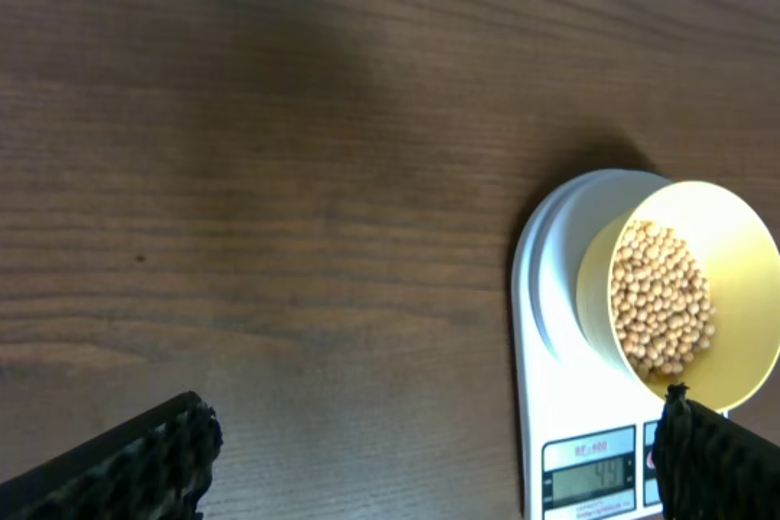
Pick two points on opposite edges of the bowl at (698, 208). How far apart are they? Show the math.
True size: about 11.8 cm
Opposite edges: (601, 230), (778, 353)
Apparent size = sqrt((778 - 601)^2 + (353 - 230)^2) = 216 px
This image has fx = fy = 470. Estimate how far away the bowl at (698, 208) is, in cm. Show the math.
Depth = focal length * true size / apparent size = 470 * 11.8 / 216 = 25.7 cm
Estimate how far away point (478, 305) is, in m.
0.290
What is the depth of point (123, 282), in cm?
23.0
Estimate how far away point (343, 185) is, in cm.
27.0
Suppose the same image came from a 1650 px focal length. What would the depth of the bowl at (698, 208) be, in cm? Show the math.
Depth = focal length * true size / apparent size = 1650 * 11.8 / 216 = 90.1 cm
